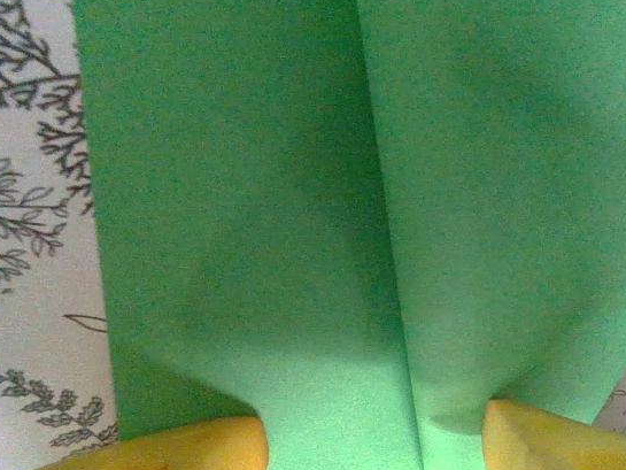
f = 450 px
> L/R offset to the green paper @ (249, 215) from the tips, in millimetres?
left 19
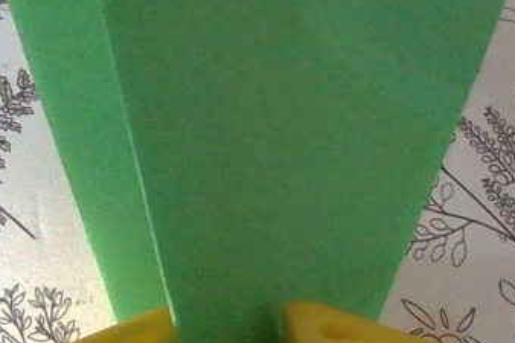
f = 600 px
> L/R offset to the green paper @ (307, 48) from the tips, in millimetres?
right 11
